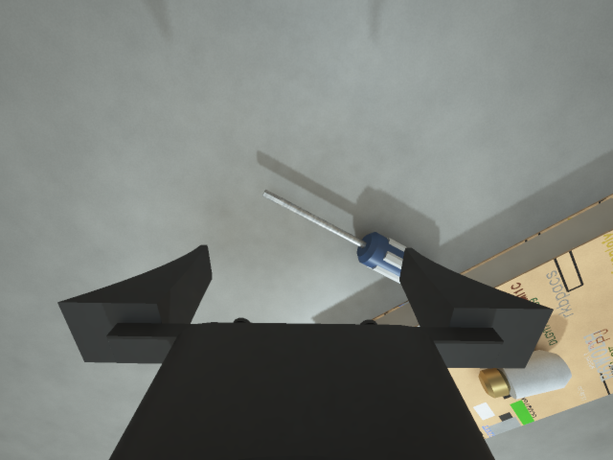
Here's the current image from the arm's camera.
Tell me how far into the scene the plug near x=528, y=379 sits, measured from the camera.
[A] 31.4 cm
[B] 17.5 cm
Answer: B
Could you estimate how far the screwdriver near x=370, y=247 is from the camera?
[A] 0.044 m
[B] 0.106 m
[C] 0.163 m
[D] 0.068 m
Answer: C
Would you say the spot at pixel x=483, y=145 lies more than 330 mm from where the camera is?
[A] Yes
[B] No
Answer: B
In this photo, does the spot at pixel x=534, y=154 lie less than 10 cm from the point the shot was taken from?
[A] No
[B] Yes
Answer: A
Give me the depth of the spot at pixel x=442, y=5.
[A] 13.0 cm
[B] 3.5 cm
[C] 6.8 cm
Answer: A
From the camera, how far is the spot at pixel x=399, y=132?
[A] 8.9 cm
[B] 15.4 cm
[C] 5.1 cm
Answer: B
